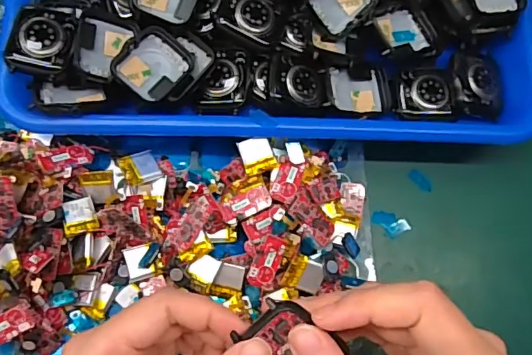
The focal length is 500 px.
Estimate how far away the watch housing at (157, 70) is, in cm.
28.8
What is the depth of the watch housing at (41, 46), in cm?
28.1
